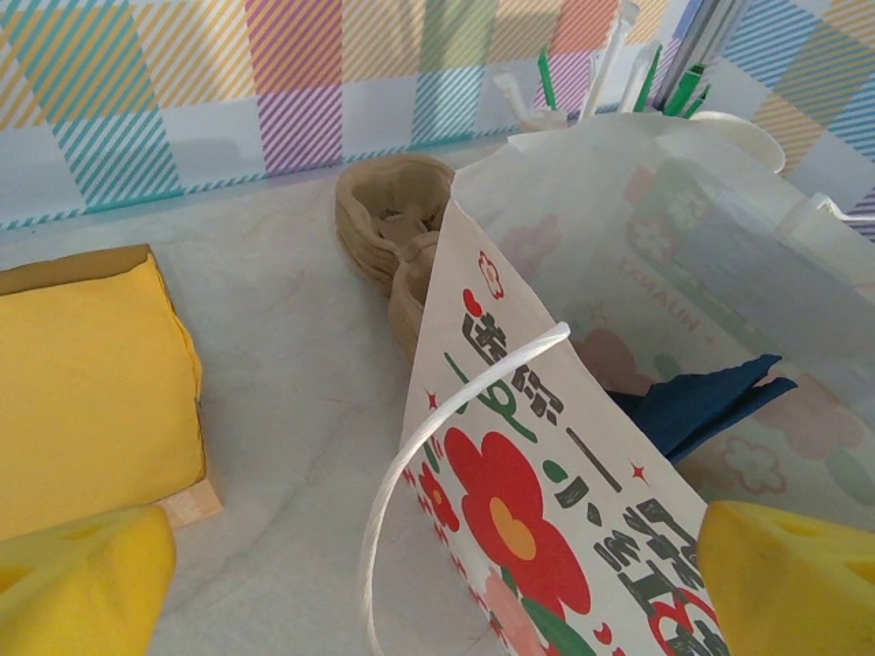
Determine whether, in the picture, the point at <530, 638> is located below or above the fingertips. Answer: In the picture, the point at <530, 638> is below the fingertips.
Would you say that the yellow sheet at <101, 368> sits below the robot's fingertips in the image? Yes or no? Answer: No.
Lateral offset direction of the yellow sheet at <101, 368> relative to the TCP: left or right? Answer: The yellow sheet at <101, 368>? left.
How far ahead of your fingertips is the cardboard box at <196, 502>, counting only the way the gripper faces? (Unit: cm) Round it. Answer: About 18 centimetres.
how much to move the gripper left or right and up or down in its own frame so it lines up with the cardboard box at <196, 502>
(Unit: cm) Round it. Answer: It's 15 centimetres to the left and 17 centimetres down.
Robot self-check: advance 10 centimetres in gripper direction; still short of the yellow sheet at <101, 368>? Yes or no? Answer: yes
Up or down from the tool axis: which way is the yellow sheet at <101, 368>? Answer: In gripper coordinates, the vertical direction toward the yellow sheet at <101, 368> is down.
